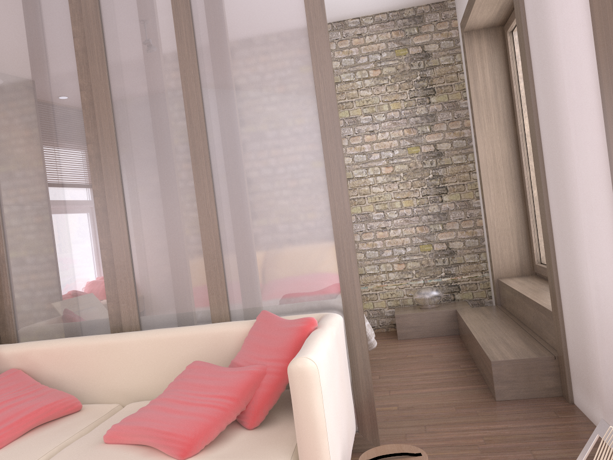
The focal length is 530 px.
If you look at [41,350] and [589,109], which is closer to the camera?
[589,109]

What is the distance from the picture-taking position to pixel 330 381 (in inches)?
74.8

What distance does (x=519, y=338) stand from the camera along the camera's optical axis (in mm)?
3587

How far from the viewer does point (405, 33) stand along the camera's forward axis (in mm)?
5374

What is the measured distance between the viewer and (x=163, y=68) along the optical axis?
2.88m

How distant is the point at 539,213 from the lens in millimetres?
4453

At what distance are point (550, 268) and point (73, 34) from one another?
3.00m

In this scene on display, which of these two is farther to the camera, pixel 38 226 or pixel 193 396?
pixel 38 226

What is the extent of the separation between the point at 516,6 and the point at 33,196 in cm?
298

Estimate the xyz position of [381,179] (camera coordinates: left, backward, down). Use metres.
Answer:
(-0.77, -5.45, -0.52)

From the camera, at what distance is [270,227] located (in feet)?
9.03

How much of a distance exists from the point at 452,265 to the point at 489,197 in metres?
0.85

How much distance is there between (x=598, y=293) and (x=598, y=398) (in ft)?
1.76

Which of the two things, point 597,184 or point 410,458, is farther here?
point 597,184

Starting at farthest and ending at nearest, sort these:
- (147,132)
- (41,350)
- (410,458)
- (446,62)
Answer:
(446,62) > (147,132) > (41,350) > (410,458)

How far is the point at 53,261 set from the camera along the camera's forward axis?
3.06 meters

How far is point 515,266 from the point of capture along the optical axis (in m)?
4.84

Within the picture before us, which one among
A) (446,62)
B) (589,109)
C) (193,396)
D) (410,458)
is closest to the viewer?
(410,458)

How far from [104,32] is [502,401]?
3.11 metres

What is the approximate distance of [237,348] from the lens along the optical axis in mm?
2524

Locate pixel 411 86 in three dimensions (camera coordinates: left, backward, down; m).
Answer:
(-1.06, -5.38, -1.45)

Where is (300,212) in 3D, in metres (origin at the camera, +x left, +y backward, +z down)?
(0.03, -2.72, -0.09)

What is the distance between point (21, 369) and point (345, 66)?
411 cm
